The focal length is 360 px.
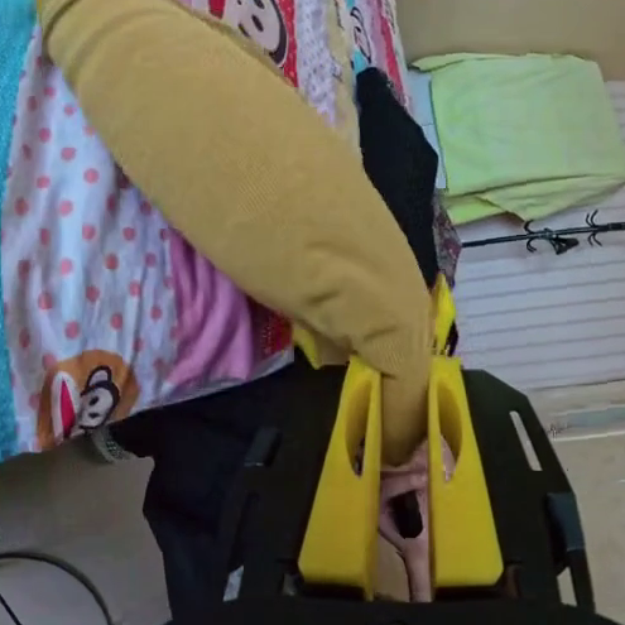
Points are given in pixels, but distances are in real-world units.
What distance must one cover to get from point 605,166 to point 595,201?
26.5cm

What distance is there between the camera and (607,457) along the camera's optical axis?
934 mm

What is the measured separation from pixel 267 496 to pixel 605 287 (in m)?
2.54

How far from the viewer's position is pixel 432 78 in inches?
72.12

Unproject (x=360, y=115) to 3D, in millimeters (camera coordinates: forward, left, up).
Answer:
(612, -69, 364)

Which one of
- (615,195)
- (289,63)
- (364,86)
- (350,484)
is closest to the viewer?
(350,484)

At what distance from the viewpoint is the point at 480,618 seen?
3.8cm

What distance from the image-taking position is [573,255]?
185.9 cm

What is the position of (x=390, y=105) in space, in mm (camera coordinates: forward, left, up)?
(624, -127, 403)

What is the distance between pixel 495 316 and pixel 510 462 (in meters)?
2.39

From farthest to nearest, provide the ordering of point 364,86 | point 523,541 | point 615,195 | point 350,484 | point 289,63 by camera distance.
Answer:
point 615,195
point 364,86
point 289,63
point 350,484
point 523,541

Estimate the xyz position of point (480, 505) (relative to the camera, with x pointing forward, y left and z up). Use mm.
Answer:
(62, -34, -41)

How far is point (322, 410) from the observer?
96mm

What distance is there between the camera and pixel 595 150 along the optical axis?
4.982 ft

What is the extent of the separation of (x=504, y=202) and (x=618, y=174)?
2.410 feet

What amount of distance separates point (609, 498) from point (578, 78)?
230.5 cm

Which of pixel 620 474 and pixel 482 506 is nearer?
pixel 482 506

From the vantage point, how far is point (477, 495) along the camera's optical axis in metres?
0.07

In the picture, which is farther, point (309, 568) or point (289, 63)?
point (289, 63)

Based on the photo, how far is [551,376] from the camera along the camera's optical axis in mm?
2016

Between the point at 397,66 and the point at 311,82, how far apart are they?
71.6 cm

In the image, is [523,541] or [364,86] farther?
[364,86]

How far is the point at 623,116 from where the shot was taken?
5.315ft
